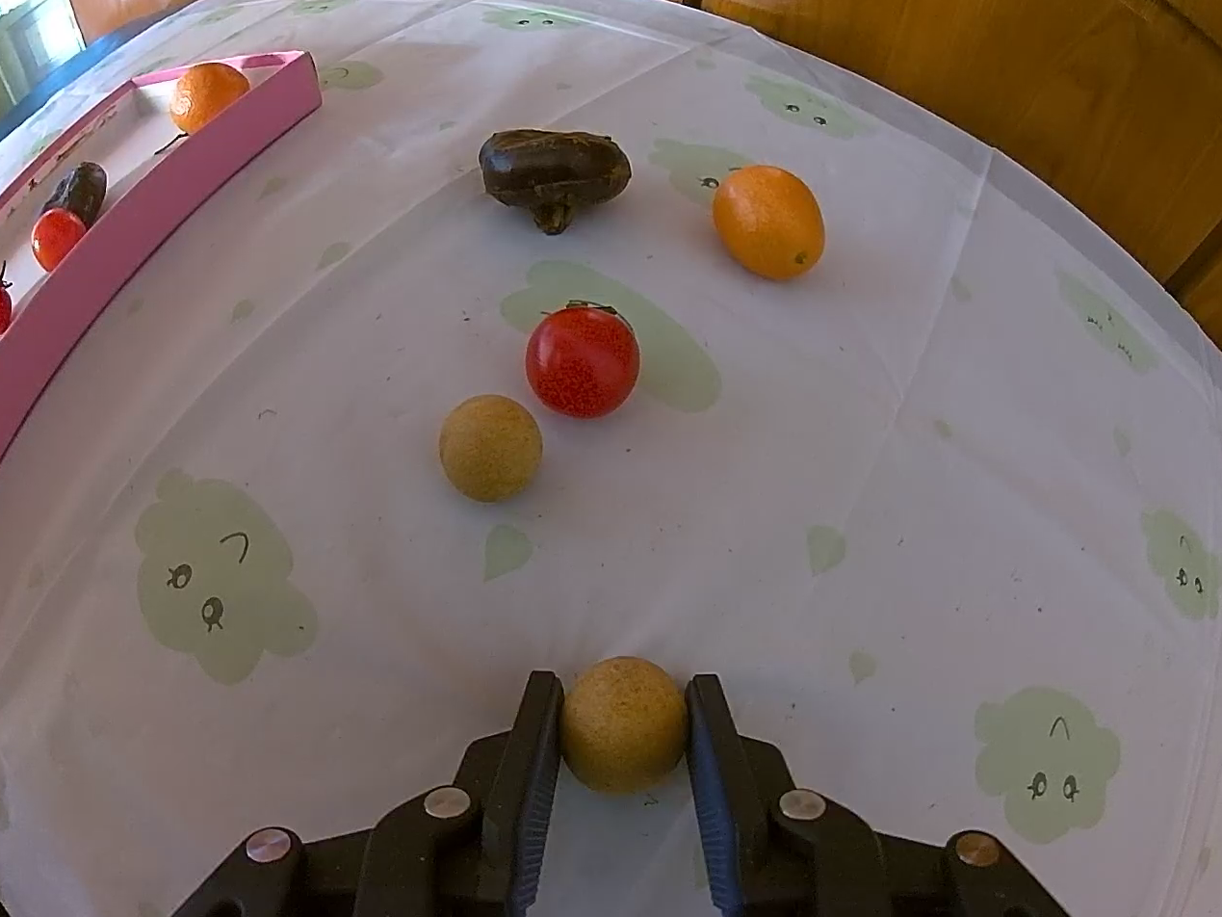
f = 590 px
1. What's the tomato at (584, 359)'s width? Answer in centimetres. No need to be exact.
3 centimetres.
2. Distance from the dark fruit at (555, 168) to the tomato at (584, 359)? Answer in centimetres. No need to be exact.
7 centimetres.
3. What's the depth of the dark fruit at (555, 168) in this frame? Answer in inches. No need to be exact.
6 inches.
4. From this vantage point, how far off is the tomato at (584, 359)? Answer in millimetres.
133 millimetres.
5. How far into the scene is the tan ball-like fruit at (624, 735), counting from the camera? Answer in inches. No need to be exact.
4 inches.
